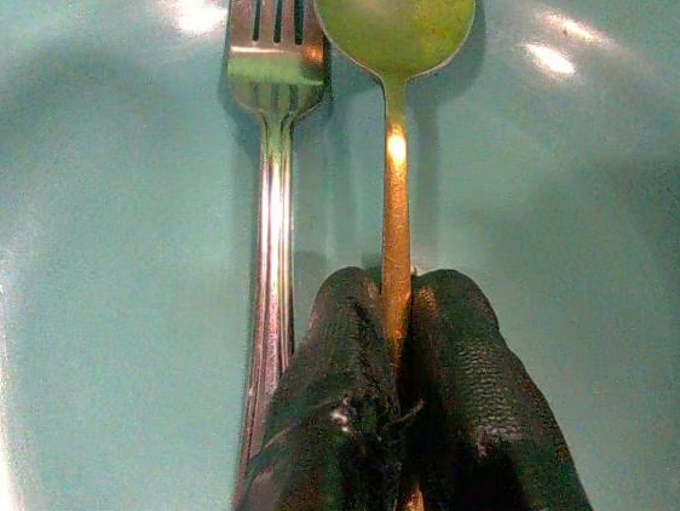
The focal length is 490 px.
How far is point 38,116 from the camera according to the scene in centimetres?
10.9

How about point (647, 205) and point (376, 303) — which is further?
point (647, 205)

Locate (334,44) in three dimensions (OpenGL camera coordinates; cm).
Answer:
(-0.1, 4.7, -11.0)

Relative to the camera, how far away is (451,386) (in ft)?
0.216

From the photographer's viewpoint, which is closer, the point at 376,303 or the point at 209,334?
the point at 376,303

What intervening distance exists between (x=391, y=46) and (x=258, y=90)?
32 millimetres

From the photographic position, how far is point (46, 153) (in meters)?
0.109

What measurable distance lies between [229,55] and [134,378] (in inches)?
2.91

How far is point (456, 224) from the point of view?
4.44 inches

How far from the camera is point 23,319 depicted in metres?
0.101

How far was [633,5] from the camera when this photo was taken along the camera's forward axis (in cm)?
11.6

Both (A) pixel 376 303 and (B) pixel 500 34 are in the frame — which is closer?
(A) pixel 376 303

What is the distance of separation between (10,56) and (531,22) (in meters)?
0.119

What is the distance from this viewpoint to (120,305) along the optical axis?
4.13 inches

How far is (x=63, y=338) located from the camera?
10.1cm

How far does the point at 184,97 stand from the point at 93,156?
0.025 meters

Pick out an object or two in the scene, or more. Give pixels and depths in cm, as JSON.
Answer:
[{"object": "fork", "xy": [274, 104], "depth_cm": 11.3}, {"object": "spoon", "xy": [393, 19], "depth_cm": 10.8}, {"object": "teal plate", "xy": [623, 285], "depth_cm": 10.6}]

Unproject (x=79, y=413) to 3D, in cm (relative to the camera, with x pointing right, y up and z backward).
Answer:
(-5.1, -3.1, -9.7)
